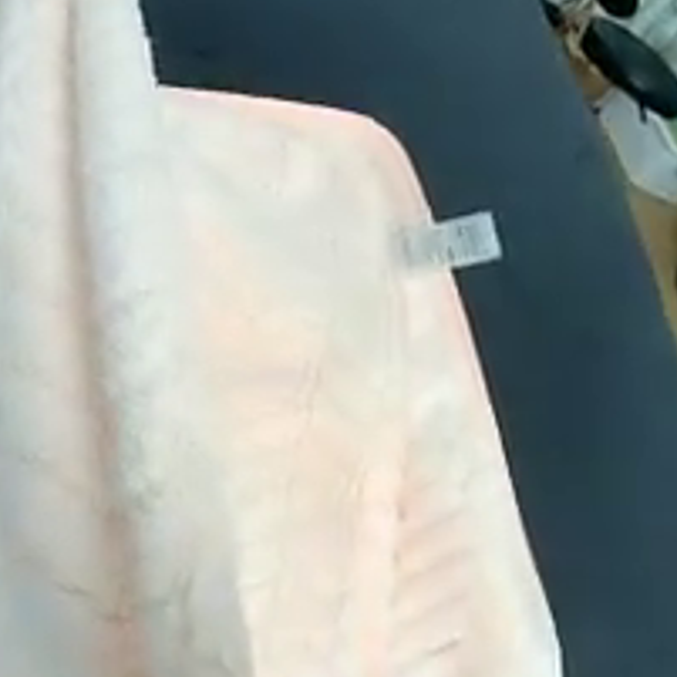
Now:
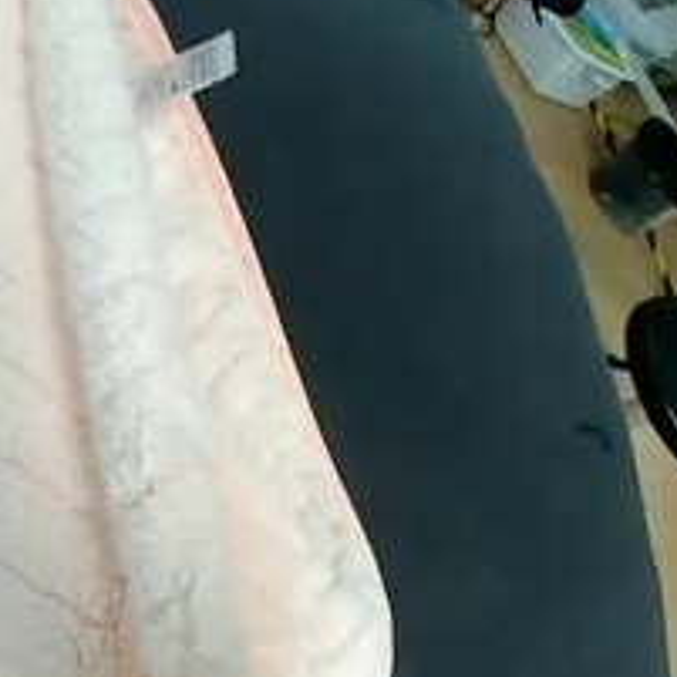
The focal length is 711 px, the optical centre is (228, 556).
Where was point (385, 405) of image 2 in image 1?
[564, 510]
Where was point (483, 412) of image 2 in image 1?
[625, 519]
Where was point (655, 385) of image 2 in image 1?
out of view
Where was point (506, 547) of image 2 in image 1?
[633, 620]
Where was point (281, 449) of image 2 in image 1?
[503, 537]
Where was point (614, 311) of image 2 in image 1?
out of view
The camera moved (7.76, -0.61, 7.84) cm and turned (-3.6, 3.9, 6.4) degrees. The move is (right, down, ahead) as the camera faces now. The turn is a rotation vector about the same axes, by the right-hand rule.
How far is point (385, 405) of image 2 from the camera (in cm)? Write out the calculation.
In image 1: (564, 510)
Lens distortion: too large to triangulate
Depth by eye ≈ 23.2 cm
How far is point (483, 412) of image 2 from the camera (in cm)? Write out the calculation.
In image 1: (625, 519)
Lens distortion: too large to triangulate
Depth by eye ≈ 24.7 cm
